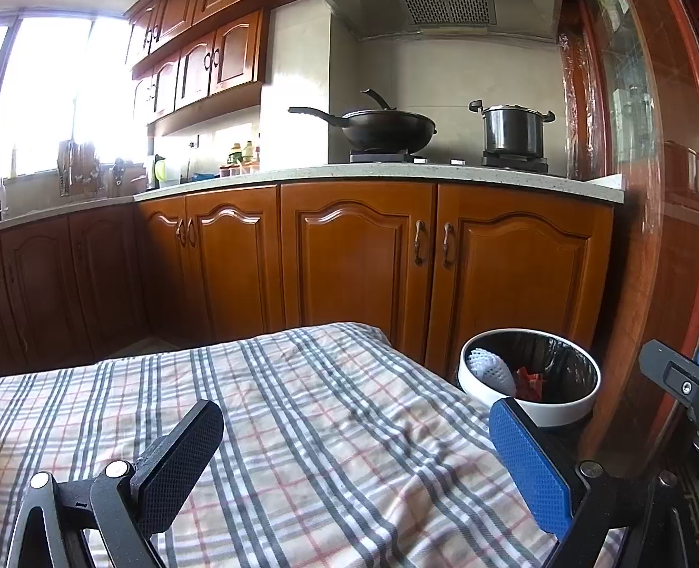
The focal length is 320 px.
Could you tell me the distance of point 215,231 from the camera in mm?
1071

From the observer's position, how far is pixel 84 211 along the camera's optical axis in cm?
104.5

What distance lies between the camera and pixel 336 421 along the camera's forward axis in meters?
0.312

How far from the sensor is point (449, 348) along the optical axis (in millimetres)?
826

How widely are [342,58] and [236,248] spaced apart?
892 mm

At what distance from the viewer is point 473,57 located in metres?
1.041

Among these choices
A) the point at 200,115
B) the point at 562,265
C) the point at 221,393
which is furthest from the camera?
the point at 200,115

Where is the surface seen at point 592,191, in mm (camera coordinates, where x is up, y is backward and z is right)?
(219, -553, 536)

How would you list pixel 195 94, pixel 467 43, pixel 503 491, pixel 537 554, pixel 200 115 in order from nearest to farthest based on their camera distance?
pixel 537 554 < pixel 503 491 < pixel 467 43 < pixel 195 94 < pixel 200 115

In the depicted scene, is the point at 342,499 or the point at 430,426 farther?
the point at 430,426

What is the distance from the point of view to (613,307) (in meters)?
0.662

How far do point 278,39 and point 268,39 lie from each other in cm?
6.0

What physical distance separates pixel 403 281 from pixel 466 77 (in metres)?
0.948

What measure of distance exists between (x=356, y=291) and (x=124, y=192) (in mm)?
1547

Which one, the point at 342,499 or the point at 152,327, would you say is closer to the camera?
the point at 342,499

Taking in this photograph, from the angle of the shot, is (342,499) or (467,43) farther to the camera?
(467,43)

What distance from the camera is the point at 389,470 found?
0.802ft

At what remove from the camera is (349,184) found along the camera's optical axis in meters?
0.830

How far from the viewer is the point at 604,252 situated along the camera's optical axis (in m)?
0.594

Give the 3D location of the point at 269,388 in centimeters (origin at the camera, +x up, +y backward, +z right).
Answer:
(-12.5, -37.3, -9.8)

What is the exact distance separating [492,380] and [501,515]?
0.653 ft

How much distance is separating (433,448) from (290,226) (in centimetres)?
78.4

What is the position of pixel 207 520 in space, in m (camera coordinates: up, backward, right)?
(-0.177, -0.182, -0.110)
